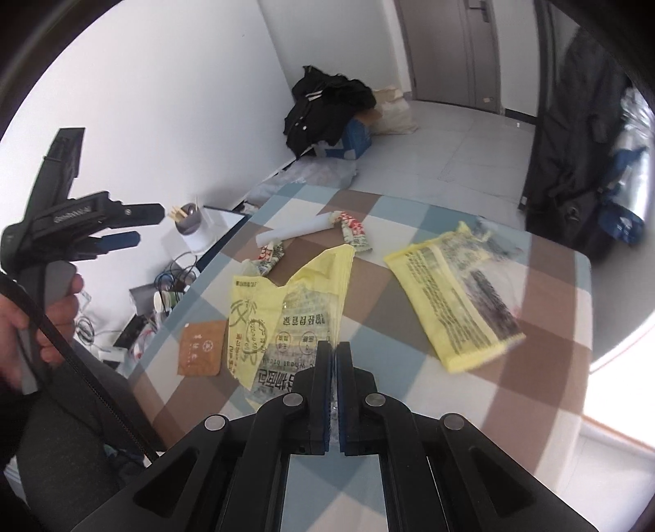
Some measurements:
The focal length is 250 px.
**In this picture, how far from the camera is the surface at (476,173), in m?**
0.97 m

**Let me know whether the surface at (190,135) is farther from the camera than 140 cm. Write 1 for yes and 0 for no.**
0

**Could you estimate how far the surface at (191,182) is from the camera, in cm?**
87 cm

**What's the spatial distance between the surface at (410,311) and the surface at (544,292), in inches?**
5 in

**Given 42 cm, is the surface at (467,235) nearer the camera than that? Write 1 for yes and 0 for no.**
1

